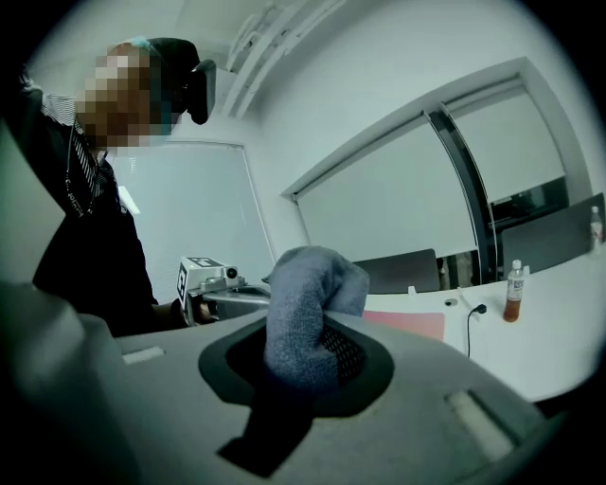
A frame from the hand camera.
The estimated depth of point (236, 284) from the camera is 22.2 cm.
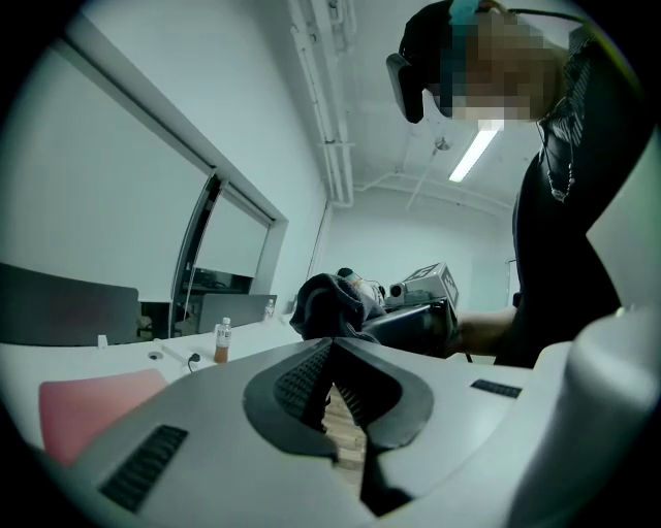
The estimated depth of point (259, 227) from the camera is 142.3 cm.
